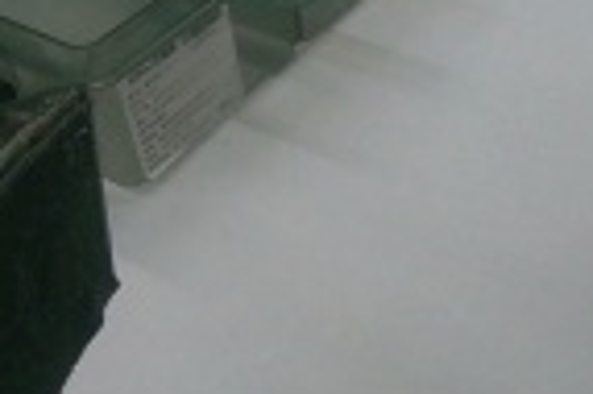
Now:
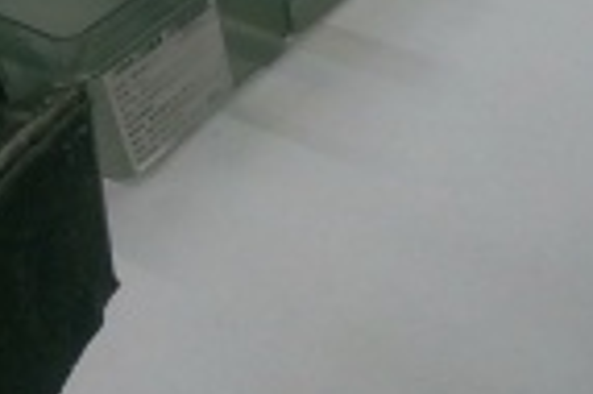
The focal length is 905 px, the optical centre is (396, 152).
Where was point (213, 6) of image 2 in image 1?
[225, 14]
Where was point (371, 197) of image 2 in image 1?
[382, 205]
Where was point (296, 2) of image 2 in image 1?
[307, 10]
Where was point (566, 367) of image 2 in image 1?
[579, 377]
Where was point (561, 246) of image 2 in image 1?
[574, 256]
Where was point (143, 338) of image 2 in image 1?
[156, 346]
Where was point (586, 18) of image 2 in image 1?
out of view
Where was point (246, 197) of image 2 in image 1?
[258, 204]
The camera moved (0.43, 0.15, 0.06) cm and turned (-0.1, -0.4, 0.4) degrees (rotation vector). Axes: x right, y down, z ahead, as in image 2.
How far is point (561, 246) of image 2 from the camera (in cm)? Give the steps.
Match in image 1: (574, 256)
Lens distortion: small
Corrected for the turn = (574, 256) rotated by (0.1, 0.4, -0.4) degrees = (581, 253)
Shift in x = 581 − 561 = 20 px
Pixels from centre = 581 − 396 = 185 px
Depth = (focal length × move right − pixels from centre × move ahead) / shift = (905 × 0.43 − 185 × 0.06) / 20 = (389.15 − 11.1) / 20 = 378.05 / 20 = 18.9 cm
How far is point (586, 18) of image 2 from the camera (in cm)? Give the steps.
Match in image 1: out of view, so can't triangulate
Depth ≈ 24.4 cm
